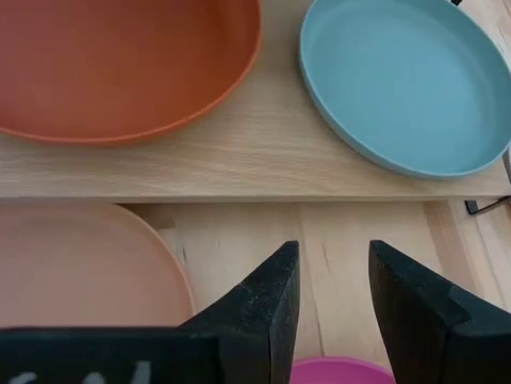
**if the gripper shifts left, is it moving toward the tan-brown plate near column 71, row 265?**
Yes

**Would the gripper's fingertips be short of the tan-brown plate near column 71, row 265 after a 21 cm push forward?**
No

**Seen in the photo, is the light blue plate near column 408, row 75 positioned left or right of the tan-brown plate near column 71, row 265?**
right

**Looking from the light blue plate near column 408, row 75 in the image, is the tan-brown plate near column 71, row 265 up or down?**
down

